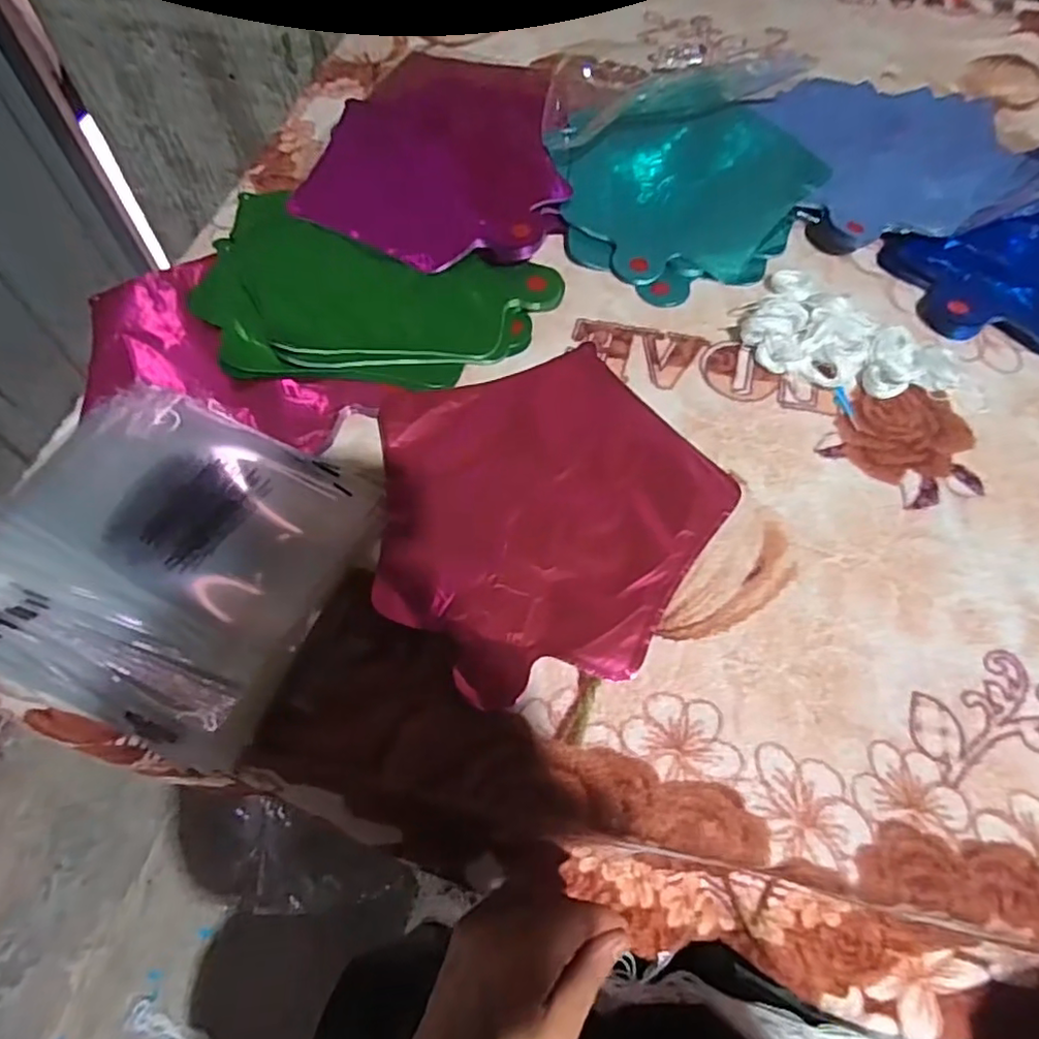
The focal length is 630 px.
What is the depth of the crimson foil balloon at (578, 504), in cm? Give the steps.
Endpoints: (386, 499), (740, 499)
Physical span ≈ 23.1 cm
Apparent span = 740 - 386 = 354 px
Distance = focal length * physical span / apparent span = 630 * 23.1 / 354 = 41.1 cm
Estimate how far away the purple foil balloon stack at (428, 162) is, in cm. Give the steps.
Endpoints: (291, 195), (570, 195)
Physical span ≈ 26.1 cm
Apparent span = 570 - 291 = 279 px
Distance = focal length * physical span / apparent span = 630 * 26.1 / 279 = 58.9 cm
